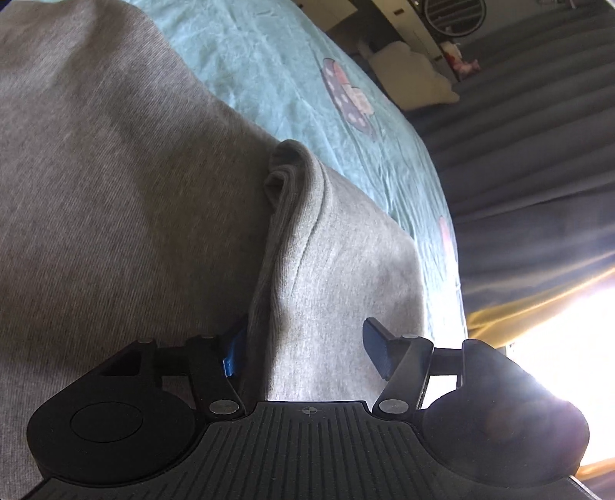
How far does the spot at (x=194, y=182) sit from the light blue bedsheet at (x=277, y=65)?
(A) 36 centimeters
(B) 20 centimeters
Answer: (B)
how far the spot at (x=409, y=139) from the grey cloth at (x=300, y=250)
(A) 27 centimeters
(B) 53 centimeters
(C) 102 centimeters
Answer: (B)
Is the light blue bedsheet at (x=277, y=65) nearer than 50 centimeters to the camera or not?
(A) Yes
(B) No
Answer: (A)
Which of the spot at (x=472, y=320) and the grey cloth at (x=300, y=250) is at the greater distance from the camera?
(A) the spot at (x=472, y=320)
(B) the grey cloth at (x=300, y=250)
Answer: (A)
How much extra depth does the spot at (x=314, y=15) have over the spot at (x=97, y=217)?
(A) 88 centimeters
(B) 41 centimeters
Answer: (A)
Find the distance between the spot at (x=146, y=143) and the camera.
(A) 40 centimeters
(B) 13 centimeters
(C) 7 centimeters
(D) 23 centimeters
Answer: (B)
